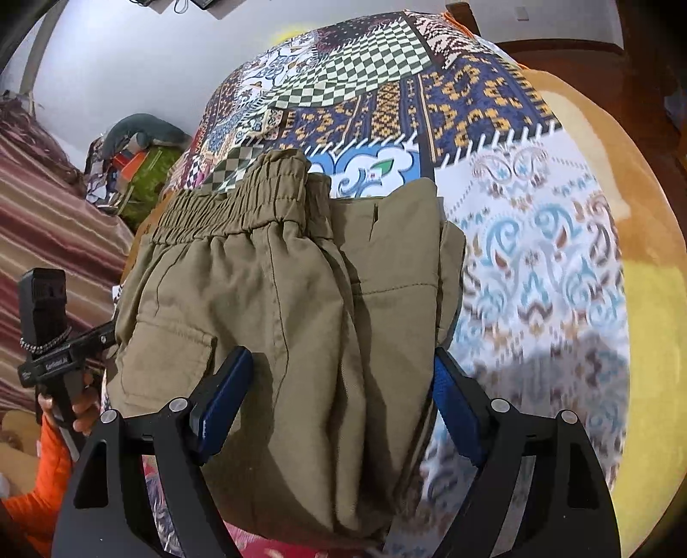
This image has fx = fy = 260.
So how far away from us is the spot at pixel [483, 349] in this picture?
approx. 10.0 cm
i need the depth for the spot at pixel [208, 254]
approx. 14.1 cm
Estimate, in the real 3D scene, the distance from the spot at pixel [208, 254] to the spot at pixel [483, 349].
approx. 15.1 cm
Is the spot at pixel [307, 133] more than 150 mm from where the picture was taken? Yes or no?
yes
